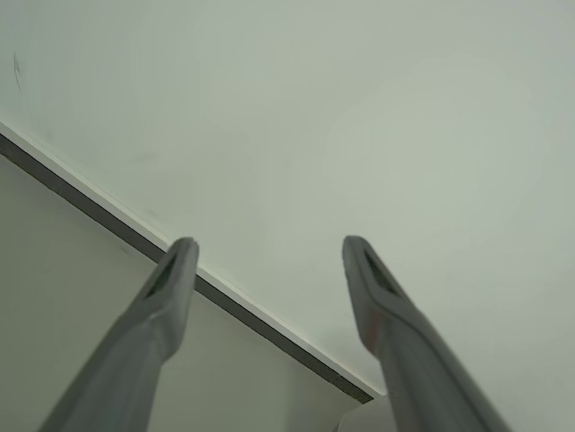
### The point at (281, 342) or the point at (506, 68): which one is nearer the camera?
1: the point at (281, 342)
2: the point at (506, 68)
2: the point at (506, 68)

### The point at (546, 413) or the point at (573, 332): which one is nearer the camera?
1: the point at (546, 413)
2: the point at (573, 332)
2: the point at (573, 332)

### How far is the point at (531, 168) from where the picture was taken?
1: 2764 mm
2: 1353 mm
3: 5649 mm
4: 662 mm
4: 662 mm

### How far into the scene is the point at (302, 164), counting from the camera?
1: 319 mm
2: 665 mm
2: 665 mm

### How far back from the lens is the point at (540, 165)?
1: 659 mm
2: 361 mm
1: 659 mm

